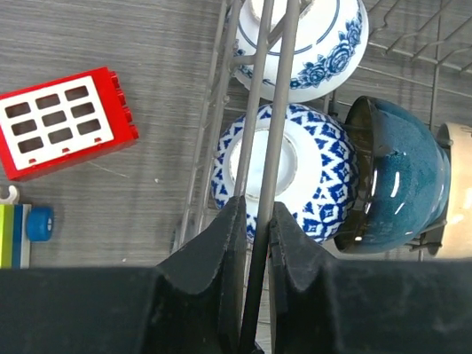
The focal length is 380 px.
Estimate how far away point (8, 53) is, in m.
0.32
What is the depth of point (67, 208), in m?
0.32
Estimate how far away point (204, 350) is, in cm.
6.1
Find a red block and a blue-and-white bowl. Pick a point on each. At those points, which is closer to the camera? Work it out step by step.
Red block: pixel (58, 123), depth ≈ 29.5 cm
Blue-and-white bowl: pixel (317, 177), depth ≈ 25.1 cm
Comparison: 25.1 < 29.5
Answer: blue-and-white bowl
